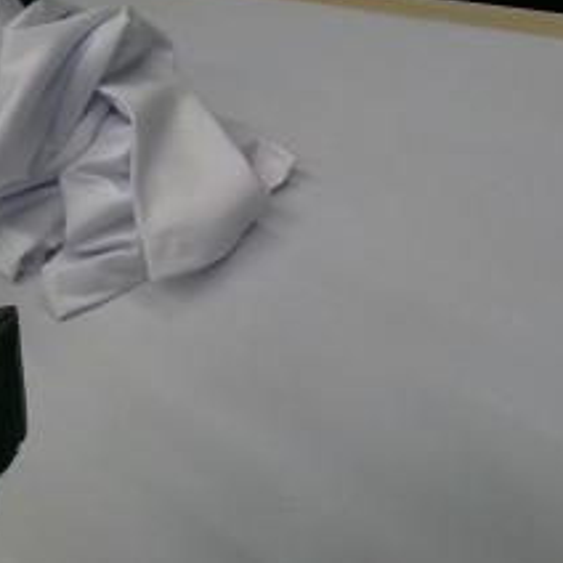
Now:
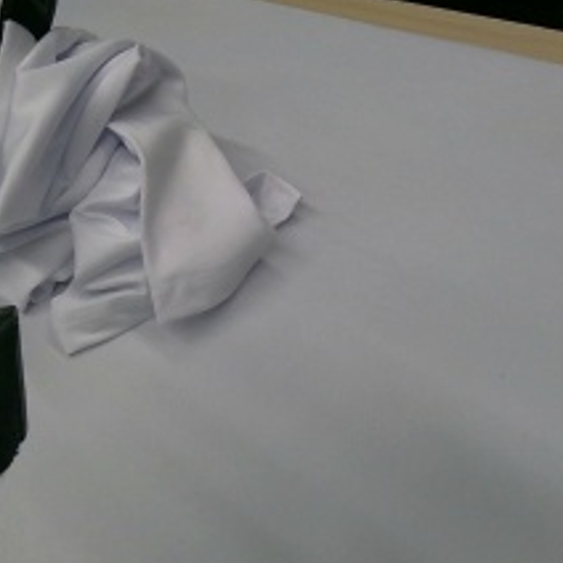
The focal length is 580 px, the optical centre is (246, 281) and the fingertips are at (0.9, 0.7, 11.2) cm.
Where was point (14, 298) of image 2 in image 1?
[4, 267]
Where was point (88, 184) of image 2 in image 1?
[80, 148]
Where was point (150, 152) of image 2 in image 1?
[140, 113]
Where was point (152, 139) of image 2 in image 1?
[143, 101]
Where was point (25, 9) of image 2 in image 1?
out of view
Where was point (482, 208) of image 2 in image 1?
[478, 170]
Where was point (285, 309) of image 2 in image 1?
[282, 267]
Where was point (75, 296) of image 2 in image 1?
[66, 258]
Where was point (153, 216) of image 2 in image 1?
[145, 174]
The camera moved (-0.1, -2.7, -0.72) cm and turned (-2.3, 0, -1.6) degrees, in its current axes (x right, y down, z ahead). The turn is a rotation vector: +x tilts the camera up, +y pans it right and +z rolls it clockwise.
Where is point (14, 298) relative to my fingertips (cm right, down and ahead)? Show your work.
Same point in image 1: (4, 267)
Lens distortion: small
Without the rotation = (4, 267) rotated by (2.3, 0, 1.6) degrees = (4, 237)
Parallax in y = 237 - 298 = -61 px
Pixels from centre = 237 - 281 = -44 px
Depth = (focal length · move down - pixels from centre · move ahead) / parallax = (580 · (-2.7) - (-44) · (-0.72)) / (-61) = (-1566 - 31.68) / (-61) = -1597.68 / (-61) = 26.2 cm
Right of the camera = (x - centre x) · depth / focal length = (14 - 246) · 26.2 / 580 = -10.5 cm
Down from the camera = (y - centre y) · depth / focal length = (298 - 281) · 26.2 / 580 = 0.8 cm
From the fingertips = (right, down, depth) - fingertips = (-10.5, 0.8, 26.2) - (0.9, 0.7, 11.2) = (-11.4, 0.1, 15.0) cm
If I closed now, would that point be between the fingertips? no
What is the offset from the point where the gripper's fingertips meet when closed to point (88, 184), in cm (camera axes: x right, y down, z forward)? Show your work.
Same point in image 1: (80, 148)
Lens distortion: small
Without the rotation = (80, 148) rotated by (2.3, 0, 1.6) degrees = (82, 119)
Parallax in y = 119 - 184 = -65 px
Pixels from centre = 119 - 281 = -162 px
Depth = (focal length · move down - pixels from centre · move ahead) / parallax = (580 · (-2.7) - (-162) · (-0.72)) / (-65) = (-1566 - 116.64) / (-65) = -1682.64 / (-65) = 25.9 cm
Right of the camera = (x - centre x) · depth / focal length = (88 - 246) · 25.9 / 580 = -7.1 cm
Down from the camera = (y - centre y) · depth / focal length = (184 - 281) · 25.9 / 580 = -4.3 cm
From the fingertips = (right, down, depth) - fingertips = (-7.1, -4.3, 25.9) - (0.9, 0.7, 11.2) = (-8.0, -5.0, 14.7) cm
If I closed now, would that point be between the fingertips? no
